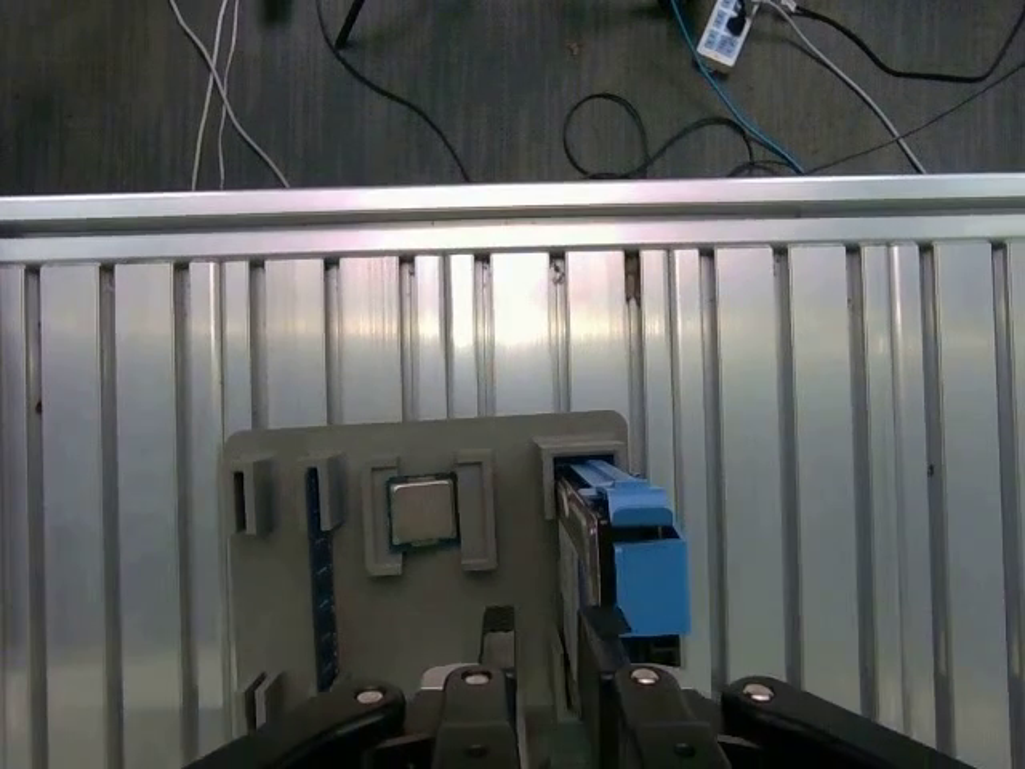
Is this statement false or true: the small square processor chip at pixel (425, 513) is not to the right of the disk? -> true
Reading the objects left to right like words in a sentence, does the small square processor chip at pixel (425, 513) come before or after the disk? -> before
